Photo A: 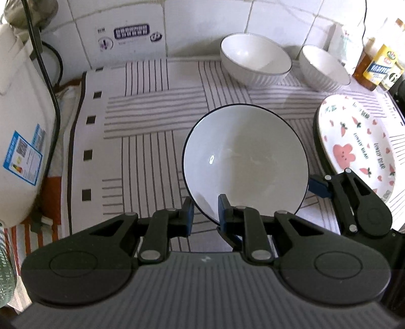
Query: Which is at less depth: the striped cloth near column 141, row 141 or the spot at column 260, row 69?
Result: The closer one is the striped cloth near column 141, row 141.
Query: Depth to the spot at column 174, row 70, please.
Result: Its depth is about 312 mm.
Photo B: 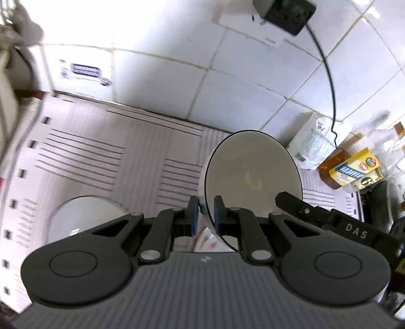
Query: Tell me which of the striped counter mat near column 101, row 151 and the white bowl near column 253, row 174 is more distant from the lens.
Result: It would be the striped counter mat.
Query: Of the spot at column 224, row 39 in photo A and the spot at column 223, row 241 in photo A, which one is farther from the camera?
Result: I think the spot at column 224, row 39 in photo A.
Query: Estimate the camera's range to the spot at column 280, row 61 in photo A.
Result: Depth: 291 mm.
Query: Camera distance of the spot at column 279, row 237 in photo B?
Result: Maybe 74 mm.
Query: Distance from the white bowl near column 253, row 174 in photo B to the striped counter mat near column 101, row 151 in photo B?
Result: Roughly 237 mm in a straight line.
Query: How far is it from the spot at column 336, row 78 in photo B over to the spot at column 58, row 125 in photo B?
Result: roughly 489 mm
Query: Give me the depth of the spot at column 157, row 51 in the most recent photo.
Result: About 229 mm.
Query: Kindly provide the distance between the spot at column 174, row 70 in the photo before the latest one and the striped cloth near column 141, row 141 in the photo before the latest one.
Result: Roughly 154 mm.
